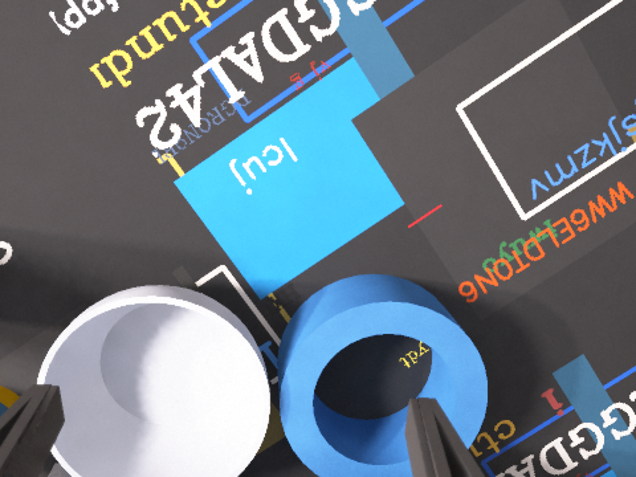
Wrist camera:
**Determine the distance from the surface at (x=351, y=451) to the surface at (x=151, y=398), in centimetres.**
around 12cm

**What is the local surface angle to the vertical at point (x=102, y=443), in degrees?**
around 20 deg

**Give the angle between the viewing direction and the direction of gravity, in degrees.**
around 15 deg

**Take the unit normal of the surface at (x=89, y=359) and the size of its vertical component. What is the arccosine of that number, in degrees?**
around 51 deg

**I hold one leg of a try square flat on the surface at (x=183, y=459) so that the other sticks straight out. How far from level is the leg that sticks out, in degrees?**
around 22 deg

